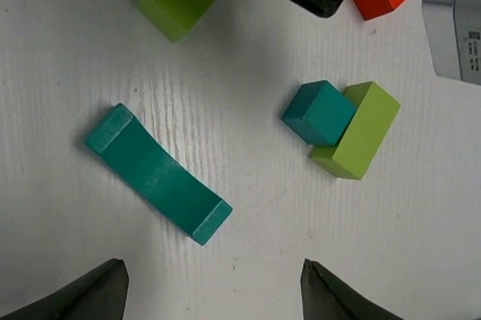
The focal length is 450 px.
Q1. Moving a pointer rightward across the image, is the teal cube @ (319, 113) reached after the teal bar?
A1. yes

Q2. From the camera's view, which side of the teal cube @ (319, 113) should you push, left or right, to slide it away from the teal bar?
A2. left

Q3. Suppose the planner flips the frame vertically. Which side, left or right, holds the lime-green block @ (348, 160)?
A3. right

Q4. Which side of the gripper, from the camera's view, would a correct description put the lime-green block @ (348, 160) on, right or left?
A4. right

